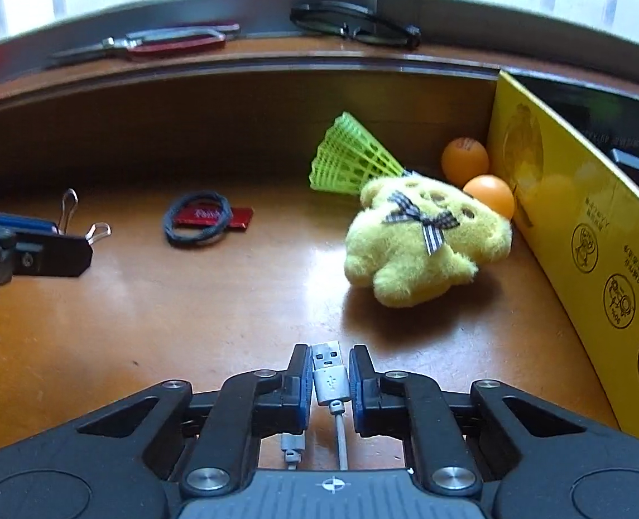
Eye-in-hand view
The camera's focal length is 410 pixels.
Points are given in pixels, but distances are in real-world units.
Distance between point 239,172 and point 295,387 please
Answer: Approximately 0.284m.
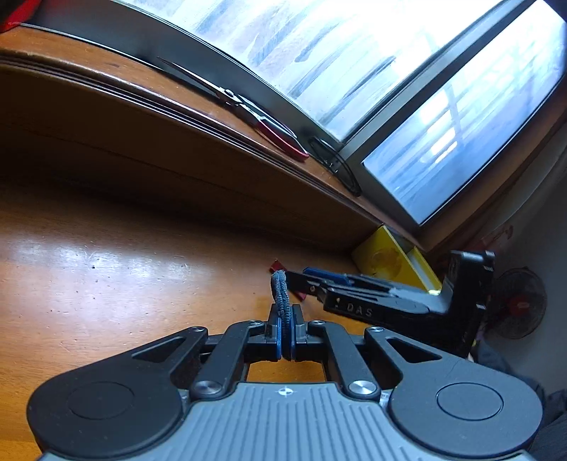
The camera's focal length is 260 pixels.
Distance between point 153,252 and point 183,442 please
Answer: Approximately 0.182m.
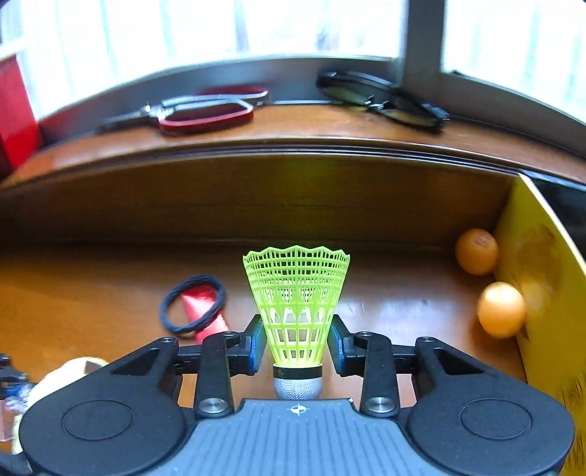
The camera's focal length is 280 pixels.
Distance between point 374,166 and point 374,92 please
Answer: Approximately 0.118m.
